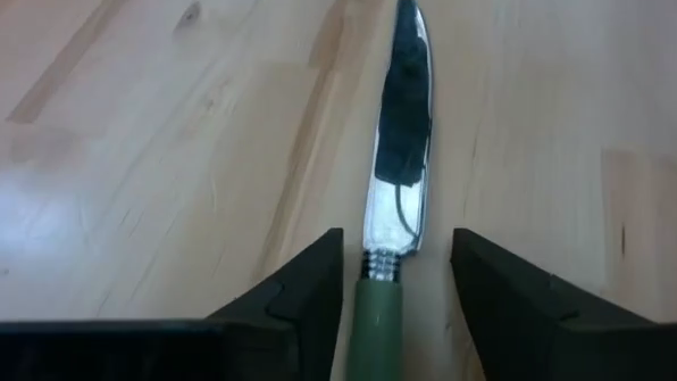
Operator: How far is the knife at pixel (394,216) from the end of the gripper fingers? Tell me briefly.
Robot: The knife at pixel (394,216) lies roughly 1.9 cm from the fingertips.
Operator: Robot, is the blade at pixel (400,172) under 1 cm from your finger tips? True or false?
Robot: False
